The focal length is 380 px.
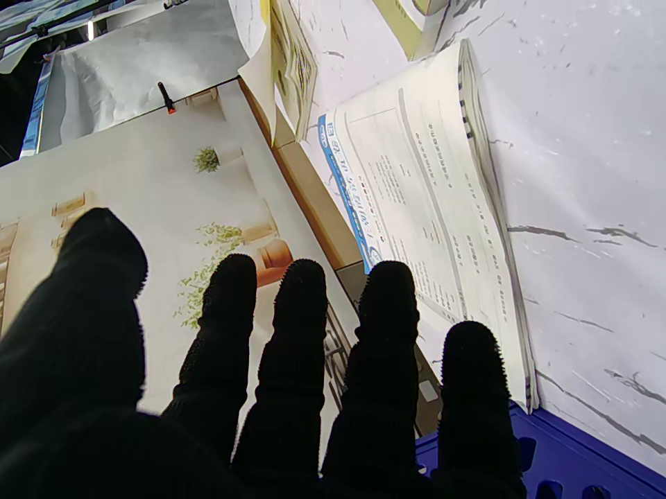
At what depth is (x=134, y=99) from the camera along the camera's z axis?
204.8 cm

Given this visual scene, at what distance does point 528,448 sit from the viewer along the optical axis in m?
0.219

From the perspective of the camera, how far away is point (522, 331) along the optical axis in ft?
0.737

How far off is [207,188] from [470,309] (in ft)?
2.509

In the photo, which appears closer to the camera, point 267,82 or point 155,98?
point 267,82

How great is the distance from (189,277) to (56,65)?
2.788m

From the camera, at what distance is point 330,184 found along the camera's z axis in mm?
550

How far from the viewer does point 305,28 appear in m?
0.378

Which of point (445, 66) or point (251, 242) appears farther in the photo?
point (251, 242)

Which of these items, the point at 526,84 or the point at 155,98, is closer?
the point at 526,84

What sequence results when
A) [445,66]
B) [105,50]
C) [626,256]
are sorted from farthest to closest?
[105,50] > [445,66] > [626,256]

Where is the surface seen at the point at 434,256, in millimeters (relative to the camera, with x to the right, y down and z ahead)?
(74, 5, 295)

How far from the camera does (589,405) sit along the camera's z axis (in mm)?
195

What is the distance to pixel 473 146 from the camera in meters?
0.191

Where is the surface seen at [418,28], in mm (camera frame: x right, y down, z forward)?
(43, -113, 204)

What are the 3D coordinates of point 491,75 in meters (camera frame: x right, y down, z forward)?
(0.066, -0.073, 0.171)

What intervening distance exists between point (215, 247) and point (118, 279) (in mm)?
747

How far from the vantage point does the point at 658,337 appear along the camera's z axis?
14.5 centimetres

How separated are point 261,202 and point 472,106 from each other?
0.697m

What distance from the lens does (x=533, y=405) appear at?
0.778 ft

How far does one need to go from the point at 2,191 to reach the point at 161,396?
2.894ft

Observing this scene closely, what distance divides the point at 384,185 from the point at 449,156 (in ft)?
0.391

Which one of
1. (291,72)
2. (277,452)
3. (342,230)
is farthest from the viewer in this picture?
(342,230)
